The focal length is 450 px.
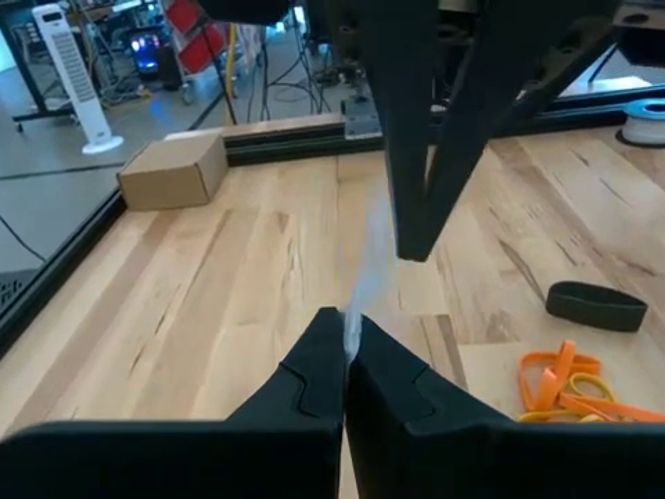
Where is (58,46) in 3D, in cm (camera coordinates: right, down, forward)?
(-173.2, -128.7, 272.3)

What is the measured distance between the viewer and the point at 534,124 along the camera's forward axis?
22.82 inches

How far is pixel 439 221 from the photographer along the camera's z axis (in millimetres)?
133

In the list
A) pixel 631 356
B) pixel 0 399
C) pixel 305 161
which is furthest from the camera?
pixel 305 161

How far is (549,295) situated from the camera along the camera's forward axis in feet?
1.06

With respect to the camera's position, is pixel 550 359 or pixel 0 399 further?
pixel 0 399

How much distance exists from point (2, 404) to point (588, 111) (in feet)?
2.23

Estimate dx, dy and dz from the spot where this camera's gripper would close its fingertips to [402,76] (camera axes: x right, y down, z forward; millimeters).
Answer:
(16, -67, 14)

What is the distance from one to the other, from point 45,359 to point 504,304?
361 mm

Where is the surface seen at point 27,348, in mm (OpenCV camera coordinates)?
(-256, 83, 357)

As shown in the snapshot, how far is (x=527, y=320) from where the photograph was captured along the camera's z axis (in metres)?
0.32

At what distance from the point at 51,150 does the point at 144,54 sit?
3.556 ft

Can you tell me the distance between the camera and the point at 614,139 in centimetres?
54.6

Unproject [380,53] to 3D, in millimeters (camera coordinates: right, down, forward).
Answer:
(13, -53, 122)

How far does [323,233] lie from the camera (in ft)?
1.47

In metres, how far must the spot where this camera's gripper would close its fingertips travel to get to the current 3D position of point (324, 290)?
0.27

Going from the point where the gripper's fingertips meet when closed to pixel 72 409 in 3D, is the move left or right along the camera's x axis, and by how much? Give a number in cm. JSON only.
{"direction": "left", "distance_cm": 18.4}

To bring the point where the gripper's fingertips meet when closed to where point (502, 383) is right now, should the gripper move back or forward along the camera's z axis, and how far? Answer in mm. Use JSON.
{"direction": "forward", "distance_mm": 172}

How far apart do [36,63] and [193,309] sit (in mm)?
4240

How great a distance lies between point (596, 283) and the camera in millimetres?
346

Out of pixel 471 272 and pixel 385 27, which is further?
pixel 471 272

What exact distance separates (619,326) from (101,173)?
295.3 cm

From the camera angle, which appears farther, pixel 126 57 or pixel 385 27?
pixel 126 57

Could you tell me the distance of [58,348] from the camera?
0.35 meters

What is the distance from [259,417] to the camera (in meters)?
0.06

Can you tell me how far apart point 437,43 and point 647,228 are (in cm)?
36.7

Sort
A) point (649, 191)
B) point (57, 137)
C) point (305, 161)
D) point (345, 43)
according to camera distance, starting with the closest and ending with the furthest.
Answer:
1. point (345, 43)
2. point (649, 191)
3. point (305, 161)
4. point (57, 137)
